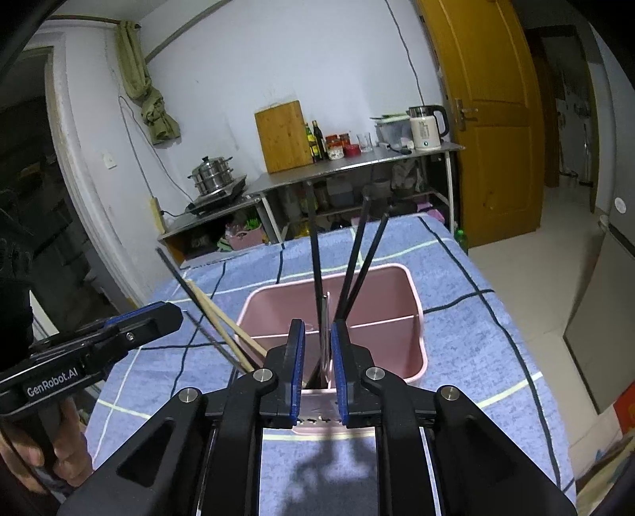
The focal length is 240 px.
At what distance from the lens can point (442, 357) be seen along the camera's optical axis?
249 mm

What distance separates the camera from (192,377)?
1.081 ft

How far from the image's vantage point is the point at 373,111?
4.273 feet

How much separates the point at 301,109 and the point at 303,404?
1541 millimetres

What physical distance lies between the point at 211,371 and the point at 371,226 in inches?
17.55

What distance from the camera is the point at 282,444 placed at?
0.715 ft

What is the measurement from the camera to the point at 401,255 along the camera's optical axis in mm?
437

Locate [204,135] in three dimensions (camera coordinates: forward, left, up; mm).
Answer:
(1402, 778, 919)

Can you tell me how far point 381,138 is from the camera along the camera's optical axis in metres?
1.387

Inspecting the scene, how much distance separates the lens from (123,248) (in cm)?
103.2

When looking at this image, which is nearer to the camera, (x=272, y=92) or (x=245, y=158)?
(x=272, y=92)

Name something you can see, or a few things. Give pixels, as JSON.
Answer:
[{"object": "metal utensil", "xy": [326, 330]}]

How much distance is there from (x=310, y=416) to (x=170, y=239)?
1513 millimetres

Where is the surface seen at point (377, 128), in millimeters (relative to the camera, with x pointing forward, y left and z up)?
(1363, -399, 898)

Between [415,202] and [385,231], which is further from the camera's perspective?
[415,202]

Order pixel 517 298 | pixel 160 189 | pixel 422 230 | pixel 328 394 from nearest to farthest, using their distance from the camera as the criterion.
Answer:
pixel 328 394, pixel 422 230, pixel 517 298, pixel 160 189

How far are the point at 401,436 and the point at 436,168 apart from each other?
63.71 inches

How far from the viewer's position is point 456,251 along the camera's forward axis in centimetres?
38.9
